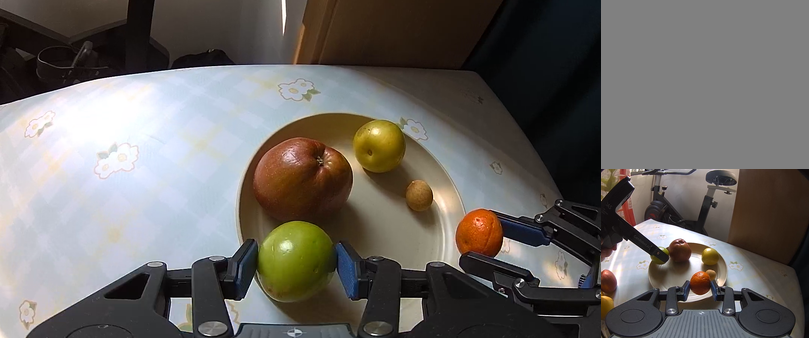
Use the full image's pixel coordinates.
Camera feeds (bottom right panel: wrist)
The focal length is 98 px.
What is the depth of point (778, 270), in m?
0.269
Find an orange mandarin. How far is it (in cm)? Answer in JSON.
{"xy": [700, 282], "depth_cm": 12.5}
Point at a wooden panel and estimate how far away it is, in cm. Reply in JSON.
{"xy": [770, 214], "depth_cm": 24.7}
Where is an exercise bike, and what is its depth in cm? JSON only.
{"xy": [705, 208], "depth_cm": 65.6}
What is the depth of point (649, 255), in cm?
29.0
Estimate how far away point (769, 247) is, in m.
0.320
